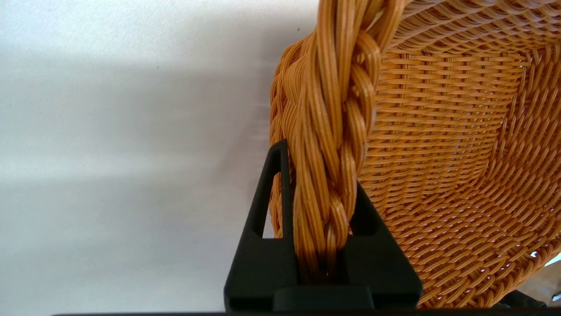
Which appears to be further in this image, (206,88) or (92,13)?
(206,88)

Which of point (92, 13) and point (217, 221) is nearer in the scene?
point (92, 13)

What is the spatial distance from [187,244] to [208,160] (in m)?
0.053

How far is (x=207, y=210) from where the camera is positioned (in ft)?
0.556

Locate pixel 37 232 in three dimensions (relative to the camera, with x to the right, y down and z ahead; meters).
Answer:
(-0.116, 0.033, 0.131)

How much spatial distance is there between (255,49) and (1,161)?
125 millimetres

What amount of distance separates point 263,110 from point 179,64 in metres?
0.052

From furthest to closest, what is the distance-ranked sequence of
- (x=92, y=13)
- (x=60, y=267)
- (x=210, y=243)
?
(x=210, y=243) → (x=60, y=267) → (x=92, y=13)

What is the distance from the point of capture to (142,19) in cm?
12.6

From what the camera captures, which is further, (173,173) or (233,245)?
(233,245)

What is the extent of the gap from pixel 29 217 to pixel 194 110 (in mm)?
89

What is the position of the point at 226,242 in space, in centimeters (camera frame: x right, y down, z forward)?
(-3.8, 5.2, 18.3)

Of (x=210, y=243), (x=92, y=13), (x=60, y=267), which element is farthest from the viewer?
(x=210, y=243)

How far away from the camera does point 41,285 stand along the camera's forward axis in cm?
13.8

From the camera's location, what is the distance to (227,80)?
5.99 inches

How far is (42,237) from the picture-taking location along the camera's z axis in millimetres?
133

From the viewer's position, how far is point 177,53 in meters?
0.137

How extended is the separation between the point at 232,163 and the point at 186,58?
6.2cm

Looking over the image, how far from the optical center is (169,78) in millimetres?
138

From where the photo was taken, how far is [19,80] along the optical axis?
113 mm

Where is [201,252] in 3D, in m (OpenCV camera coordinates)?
(-0.052, 0.056, 0.176)

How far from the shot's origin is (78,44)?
118mm
